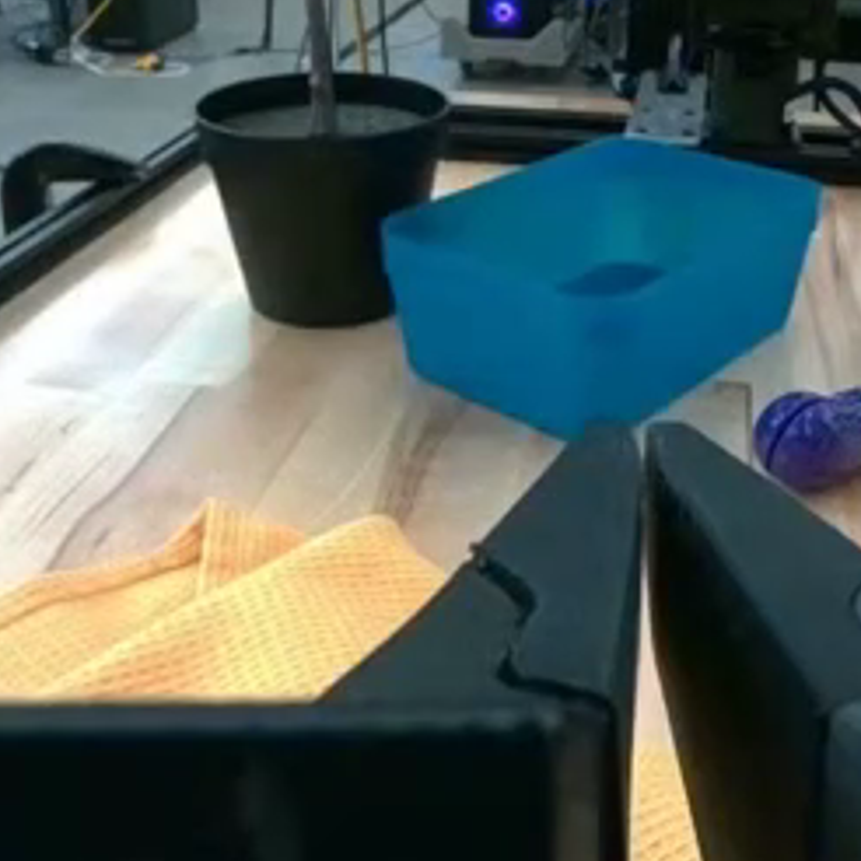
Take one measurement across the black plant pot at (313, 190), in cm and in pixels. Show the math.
Real size ≈ 10.0 cm
Edge pixels: (222, 199), (428, 199)
Size in the image = 428 - 222 = 206 px
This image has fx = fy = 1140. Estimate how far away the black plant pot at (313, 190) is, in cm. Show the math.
Distance = focal length * real size / size in the image = 1140 * 10.0 / 206 = 55.3 cm
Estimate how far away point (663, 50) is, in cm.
89.1
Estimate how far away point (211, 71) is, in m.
4.096
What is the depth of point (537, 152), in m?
0.849
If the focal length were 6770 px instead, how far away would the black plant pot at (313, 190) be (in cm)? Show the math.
Distance = focal length * real size / size in the image = 6770 * 10.0 / 206 = 328.6 cm
